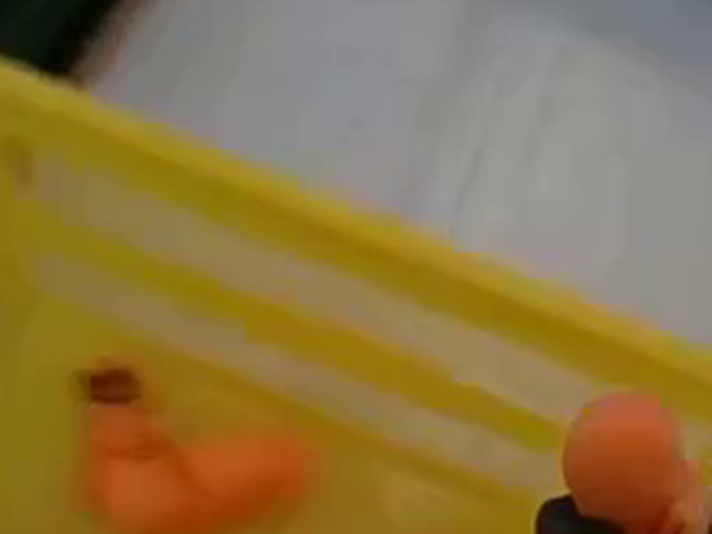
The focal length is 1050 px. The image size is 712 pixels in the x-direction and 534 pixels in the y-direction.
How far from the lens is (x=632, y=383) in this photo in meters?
0.159

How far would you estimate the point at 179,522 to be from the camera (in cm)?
19.1

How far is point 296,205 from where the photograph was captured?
174 mm

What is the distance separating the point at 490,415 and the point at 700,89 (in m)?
0.124

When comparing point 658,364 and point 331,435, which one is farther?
point 331,435

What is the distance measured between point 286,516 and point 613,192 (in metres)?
0.109

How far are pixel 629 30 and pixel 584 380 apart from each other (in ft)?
0.453

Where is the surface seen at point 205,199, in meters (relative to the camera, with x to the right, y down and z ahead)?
(-0.024, -0.011, 0.183)

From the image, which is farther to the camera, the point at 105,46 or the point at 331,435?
the point at 105,46

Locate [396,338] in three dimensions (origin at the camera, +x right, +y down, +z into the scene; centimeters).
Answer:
(0.8, 1.3, 18.7)

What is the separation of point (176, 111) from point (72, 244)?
0.062 m

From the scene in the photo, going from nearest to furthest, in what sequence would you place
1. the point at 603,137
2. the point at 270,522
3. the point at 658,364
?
1. the point at 658,364
2. the point at 270,522
3. the point at 603,137

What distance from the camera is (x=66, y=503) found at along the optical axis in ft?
0.669

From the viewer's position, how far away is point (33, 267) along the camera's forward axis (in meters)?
0.214

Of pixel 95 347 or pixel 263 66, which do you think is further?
pixel 263 66

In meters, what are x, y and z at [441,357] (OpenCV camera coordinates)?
(0.015, 0.016, 0.184)

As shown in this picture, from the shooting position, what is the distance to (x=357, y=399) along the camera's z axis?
20.3 cm

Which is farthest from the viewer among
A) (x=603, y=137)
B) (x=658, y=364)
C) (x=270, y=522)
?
(x=603, y=137)

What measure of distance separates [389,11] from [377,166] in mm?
52

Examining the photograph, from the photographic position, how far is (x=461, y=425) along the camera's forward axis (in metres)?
0.196

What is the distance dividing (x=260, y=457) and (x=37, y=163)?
0.210 feet

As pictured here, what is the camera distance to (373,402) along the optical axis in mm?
202

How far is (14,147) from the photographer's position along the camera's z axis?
0.645 feet
